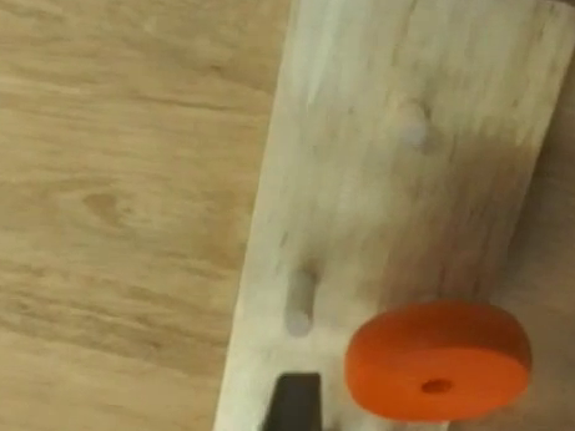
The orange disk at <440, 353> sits 17.0 centimetres from the camera.
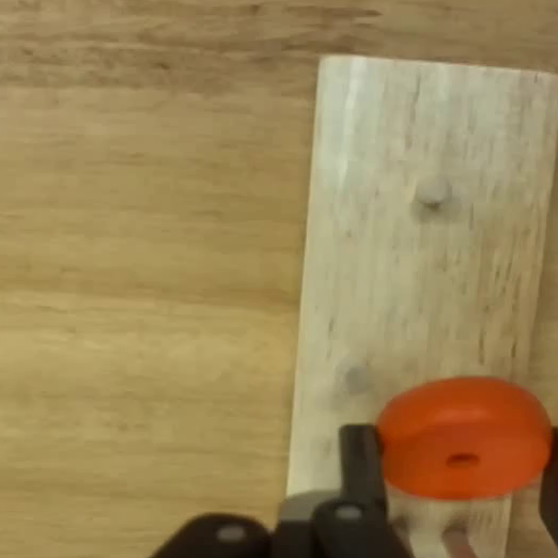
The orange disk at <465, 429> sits 15.2 centimetres from the camera.
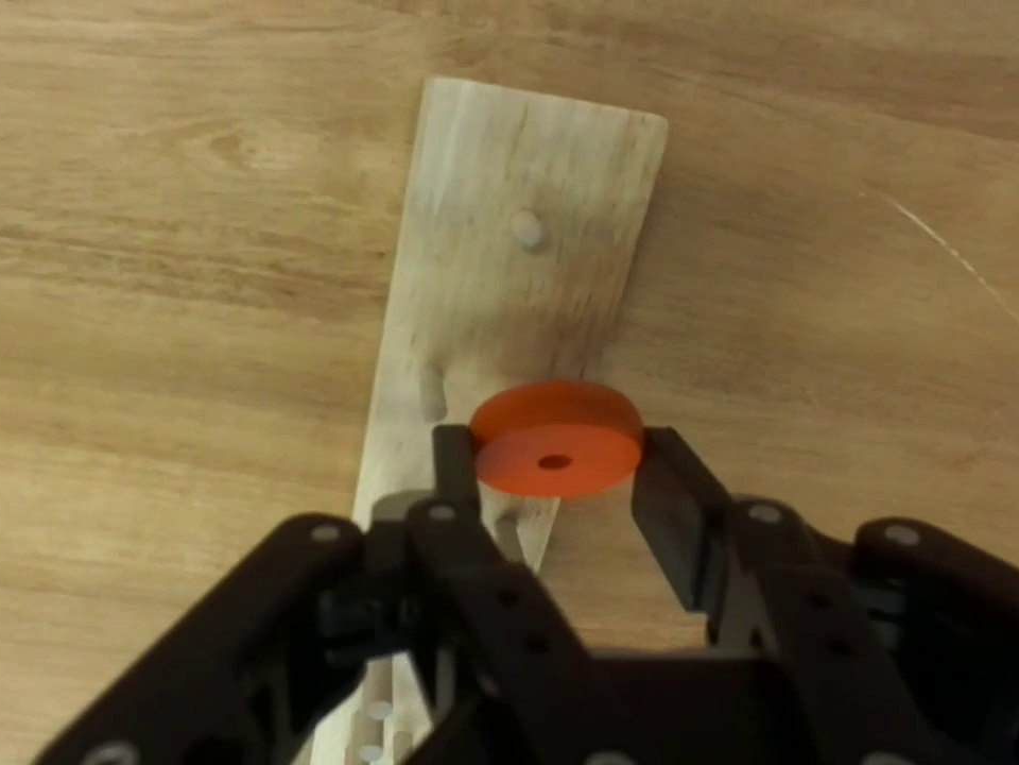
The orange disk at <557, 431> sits 15.6 centimetres from the camera.
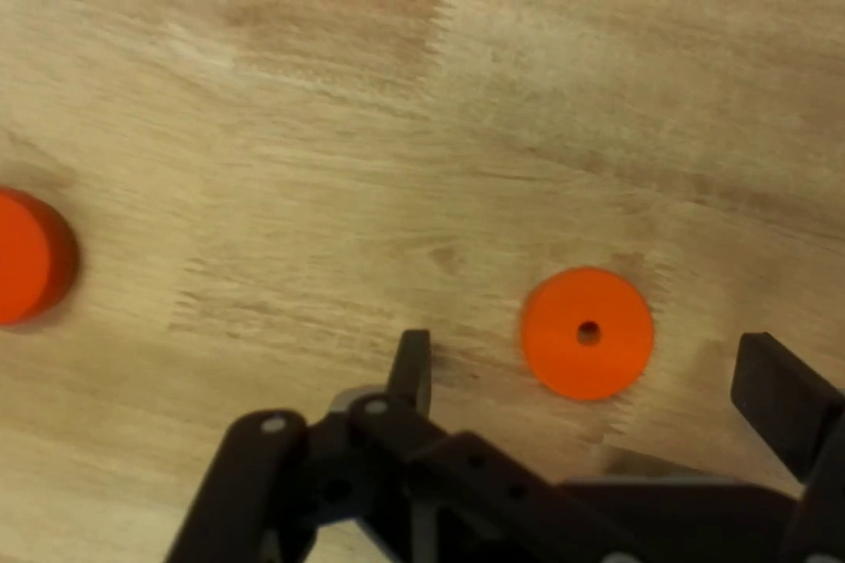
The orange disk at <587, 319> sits 16.0 centimetres from the camera.
